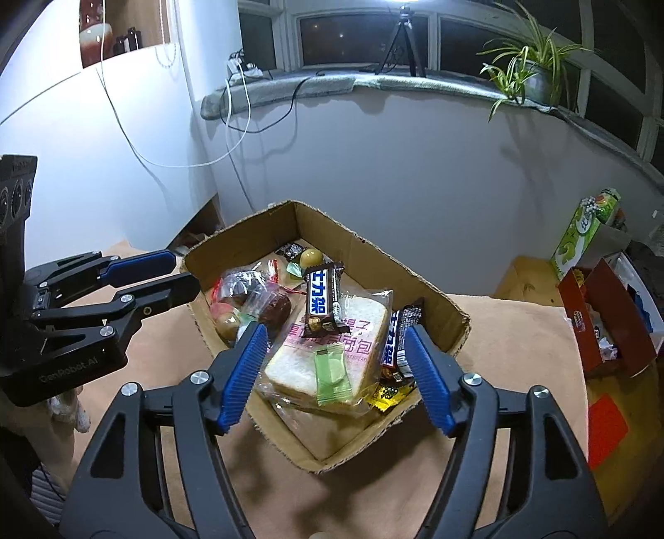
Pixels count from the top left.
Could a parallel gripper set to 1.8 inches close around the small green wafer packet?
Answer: Yes
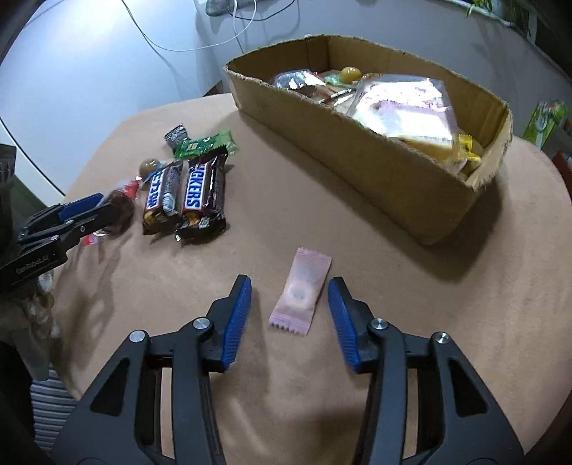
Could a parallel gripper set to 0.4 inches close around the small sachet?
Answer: No
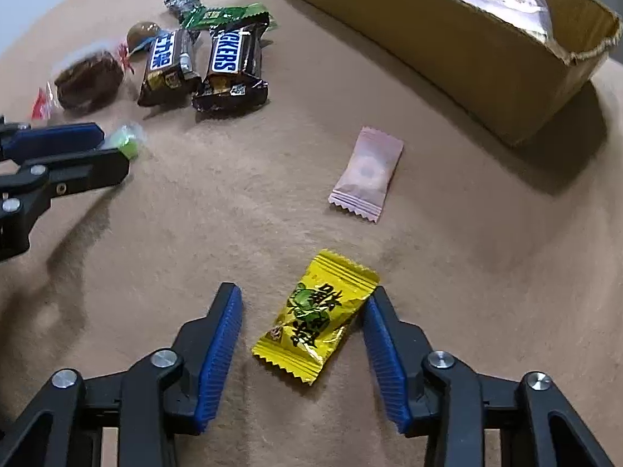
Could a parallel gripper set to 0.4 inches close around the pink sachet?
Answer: No
